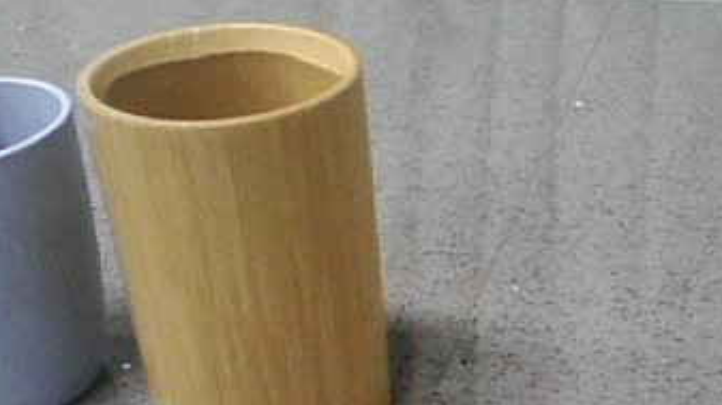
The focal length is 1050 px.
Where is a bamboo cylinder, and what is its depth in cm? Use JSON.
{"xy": [230, 148], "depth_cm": 28.3}
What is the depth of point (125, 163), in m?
0.291
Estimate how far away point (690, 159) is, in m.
0.546
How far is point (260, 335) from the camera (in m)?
0.315
